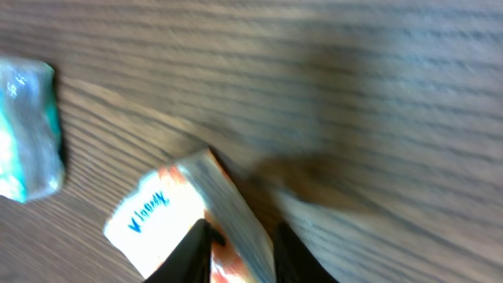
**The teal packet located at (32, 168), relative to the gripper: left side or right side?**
Left

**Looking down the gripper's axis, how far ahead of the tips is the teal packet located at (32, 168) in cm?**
~4.3 cm

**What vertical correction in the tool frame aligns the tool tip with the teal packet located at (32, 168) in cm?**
Up by 0.2 cm

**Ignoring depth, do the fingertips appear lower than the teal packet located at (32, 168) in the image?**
Yes

